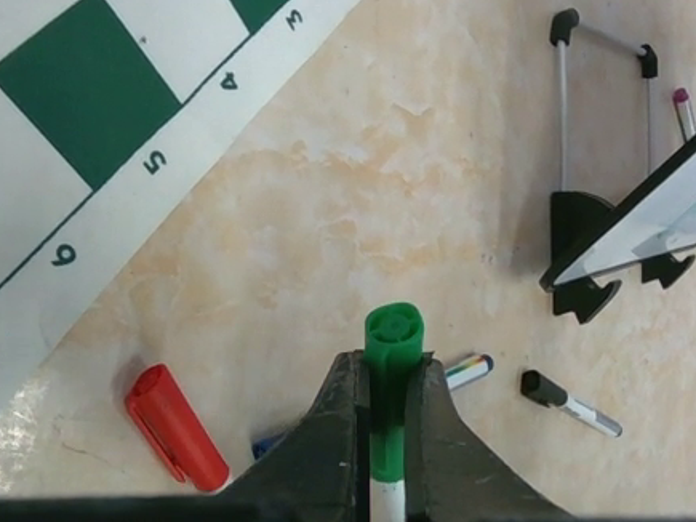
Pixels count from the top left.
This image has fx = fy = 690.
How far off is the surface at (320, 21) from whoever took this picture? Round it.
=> Roughly 24 centimetres
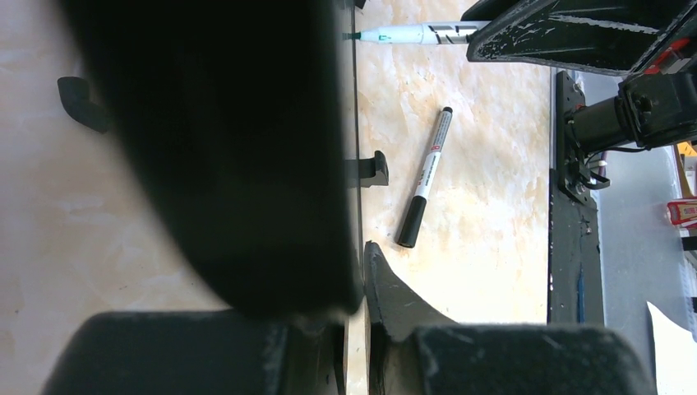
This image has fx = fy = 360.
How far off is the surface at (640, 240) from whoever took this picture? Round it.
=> Roughly 57 centimetres
